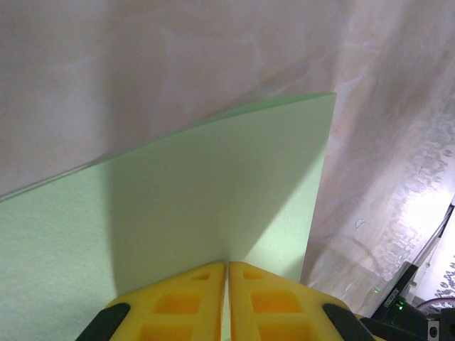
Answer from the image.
I need to point straight at the paper located at (213, 192). How much left/right, how much up/down?
0.003 m to the left / 0.035 m up
